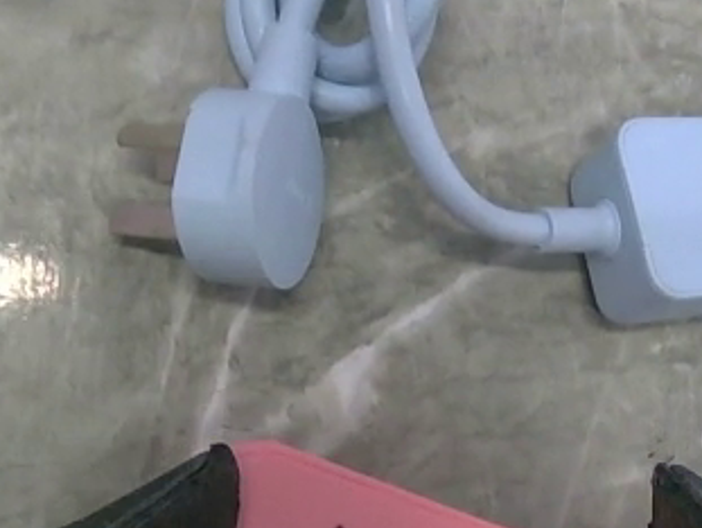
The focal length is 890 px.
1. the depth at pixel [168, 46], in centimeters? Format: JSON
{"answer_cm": 19.6}
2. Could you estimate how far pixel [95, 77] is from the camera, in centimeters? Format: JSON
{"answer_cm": 19.1}
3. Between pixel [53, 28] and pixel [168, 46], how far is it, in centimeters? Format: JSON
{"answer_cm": 2.2}
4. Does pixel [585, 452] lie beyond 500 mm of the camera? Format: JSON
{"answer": false}
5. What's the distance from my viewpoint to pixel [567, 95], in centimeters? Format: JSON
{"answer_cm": 22.5}
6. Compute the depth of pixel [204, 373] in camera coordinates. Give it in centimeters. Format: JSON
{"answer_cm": 18.8}
